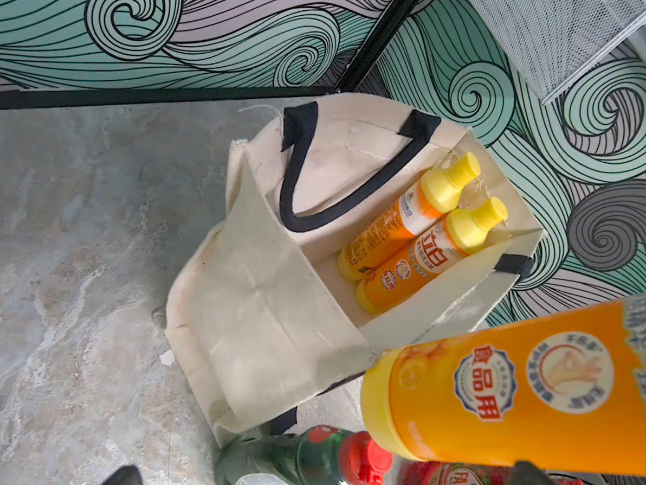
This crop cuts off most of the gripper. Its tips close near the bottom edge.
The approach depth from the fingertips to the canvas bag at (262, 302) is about 15 centimetres.
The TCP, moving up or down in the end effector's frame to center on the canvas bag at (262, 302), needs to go 4 centimetres down.
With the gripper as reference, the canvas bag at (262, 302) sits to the left.
